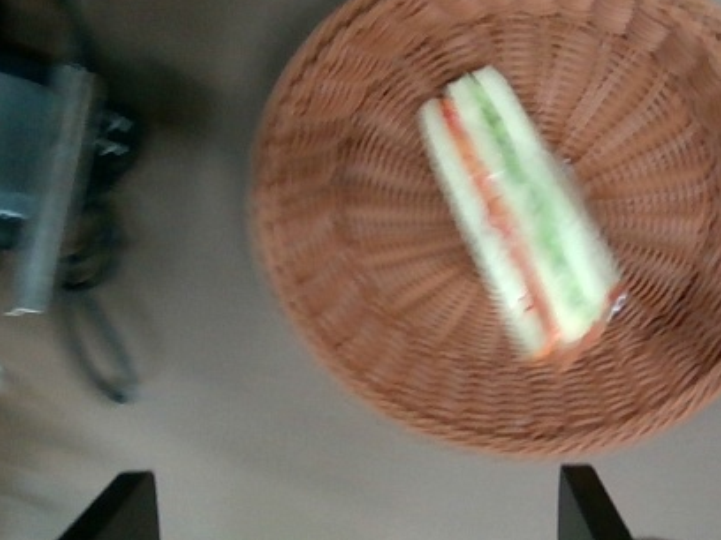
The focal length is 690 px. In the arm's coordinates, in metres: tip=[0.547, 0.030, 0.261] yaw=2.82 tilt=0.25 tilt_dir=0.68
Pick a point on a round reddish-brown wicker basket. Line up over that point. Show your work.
Round reddish-brown wicker basket: pixel (647, 87)
Spot straight below the gripper: (475, 225)
Gap right in the picture ≈ 0.083 m
Gap up in the picture ≈ 0.054 m
Picture right, in the arm's axes = (cos(yaw), sin(yaw)) = (cos(2.82), sin(2.82)) = (-0.949, 0.316)
Picture up, in the arm's axes = (-sin(yaw), cos(yaw)) = (-0.316, -0.949)
Move = gap right · picture right + gap up · picture up = 0.083 · (-0.949, 0.316) + 0.054 · (-0.316, -0.949) = (-0.096, -0.025) m
New position = tip + move = (0.547, 0.030) + (-0.096, -0.025) = (0.451, 0.005) m
Distance to move = √((-0.096)² + (-0.025)²) = 0.099 m
Lined up before the move (within 0.02 m)? 0.099 ≥ 0.02, so no
